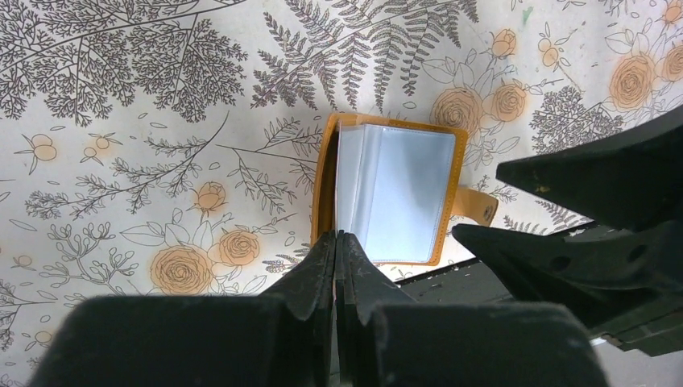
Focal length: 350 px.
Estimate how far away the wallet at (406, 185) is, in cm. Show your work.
Real size ≈ 9.9 cm
Edges: (395, 263), (416, 123)
Apparent size = √((416 − 395)² + (263 − 123)²) = 142 px
Depth = focal length × real size / apparent size = 350 × 9.9 / 142 = 24.4 cm
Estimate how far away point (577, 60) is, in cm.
24.7
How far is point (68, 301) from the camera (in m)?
0.221
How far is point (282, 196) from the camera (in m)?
0.231
